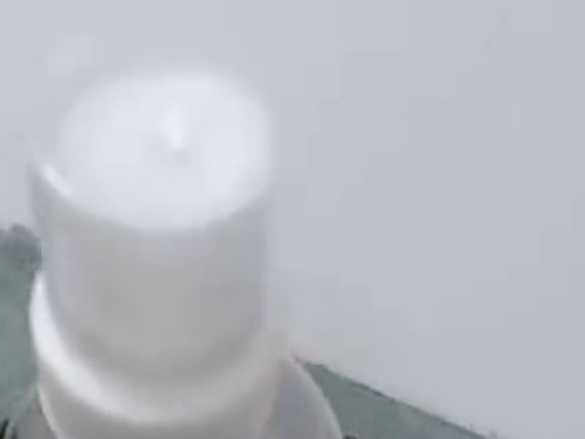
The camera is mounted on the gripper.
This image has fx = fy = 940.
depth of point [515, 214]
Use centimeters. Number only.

44.0

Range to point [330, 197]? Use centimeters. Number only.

47.8

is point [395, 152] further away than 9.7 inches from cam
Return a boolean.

true

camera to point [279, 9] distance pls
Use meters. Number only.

0.452

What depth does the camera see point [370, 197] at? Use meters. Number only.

0.468

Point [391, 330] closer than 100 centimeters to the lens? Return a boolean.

true

